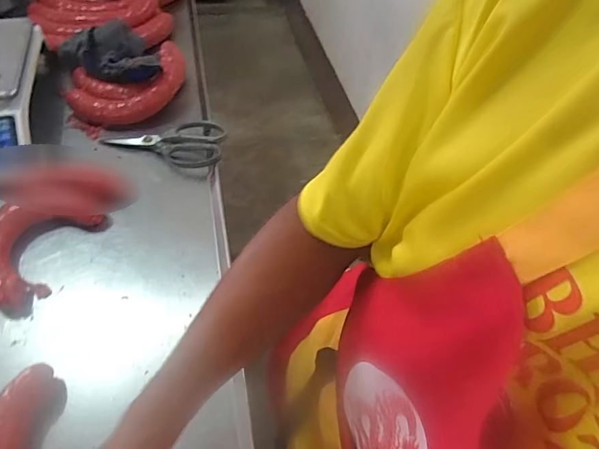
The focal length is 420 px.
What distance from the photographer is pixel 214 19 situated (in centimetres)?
238.0

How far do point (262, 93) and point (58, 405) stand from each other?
70.64 inches

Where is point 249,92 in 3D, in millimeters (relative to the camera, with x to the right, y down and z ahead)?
(-247, -640, 2007)

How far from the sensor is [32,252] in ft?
1.678

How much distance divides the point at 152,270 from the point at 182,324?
3.53 inches

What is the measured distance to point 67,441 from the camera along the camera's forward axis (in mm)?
411

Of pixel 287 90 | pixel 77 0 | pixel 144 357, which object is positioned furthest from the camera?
pixel 287 90

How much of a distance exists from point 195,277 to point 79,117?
0.371m

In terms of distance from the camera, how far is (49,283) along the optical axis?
19.68 inches

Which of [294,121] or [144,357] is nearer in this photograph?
[144,357]

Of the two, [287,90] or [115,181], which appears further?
[287,90]

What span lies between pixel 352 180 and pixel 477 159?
10.6 cm

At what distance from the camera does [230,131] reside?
1905mm

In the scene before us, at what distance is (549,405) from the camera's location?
205 millimetres

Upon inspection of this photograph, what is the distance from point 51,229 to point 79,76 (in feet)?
1.018

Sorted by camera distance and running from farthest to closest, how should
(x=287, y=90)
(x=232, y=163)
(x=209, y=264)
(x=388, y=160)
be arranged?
(x=287, y=90), (x=232, y=163), (x=209, y=264), (x=388, y=160)

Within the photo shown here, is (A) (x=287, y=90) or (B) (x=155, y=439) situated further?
(A) (x=287, y=90)

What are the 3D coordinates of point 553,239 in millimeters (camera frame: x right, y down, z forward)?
(104, 6, 180)

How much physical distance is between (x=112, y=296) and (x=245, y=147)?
1.439m

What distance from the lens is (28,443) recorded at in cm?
38.3

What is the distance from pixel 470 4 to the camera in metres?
0.222

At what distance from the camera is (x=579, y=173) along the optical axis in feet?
0.564

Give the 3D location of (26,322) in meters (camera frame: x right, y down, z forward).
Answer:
(-0.325, 0.116, 0.474)
